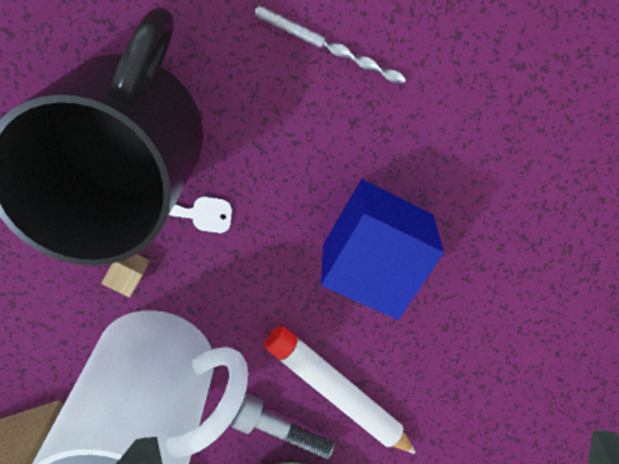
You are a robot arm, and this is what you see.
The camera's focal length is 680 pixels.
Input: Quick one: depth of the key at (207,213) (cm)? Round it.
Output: The depth is 38cm.
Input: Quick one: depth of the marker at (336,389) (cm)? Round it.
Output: The depth is 42cm.
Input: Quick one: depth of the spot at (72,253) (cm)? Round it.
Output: The depth is 31cm.
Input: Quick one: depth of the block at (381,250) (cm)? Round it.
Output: The depth is 34cm.
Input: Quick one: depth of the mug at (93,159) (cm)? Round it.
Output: The depth is 37cm.
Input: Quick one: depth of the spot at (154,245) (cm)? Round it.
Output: The depth is 40cm.
